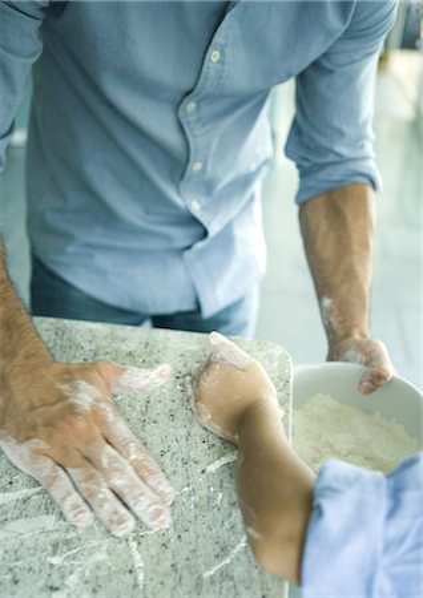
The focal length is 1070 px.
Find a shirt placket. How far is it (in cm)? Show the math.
Pixel: (200, 126)
Endpoints: (194, 217), (226, 15)
Size in the image = sqrt((226 - 194)^2 + (217 - 15)^2) = 205 px
True size ≈ 30.3 cm
Depth = focal length * true size / size in the image = 1070 * 30.3 / 205 = 158.2 cm
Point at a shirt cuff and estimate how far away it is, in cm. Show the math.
Pixel: (337, 178)
Endpoints: (299, 185), (377, 170)
Size in the image = sqrt((377 - 299)^2 + (185 - 170)^2) = 79 px
True size ≈ 12.6 cm
Depth = focal length * true size / size in the image = 1070 * 12.6 / 79 = 170.7 cm
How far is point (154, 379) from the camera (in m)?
1.375
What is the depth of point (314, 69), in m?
1.651
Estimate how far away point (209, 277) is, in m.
1.761
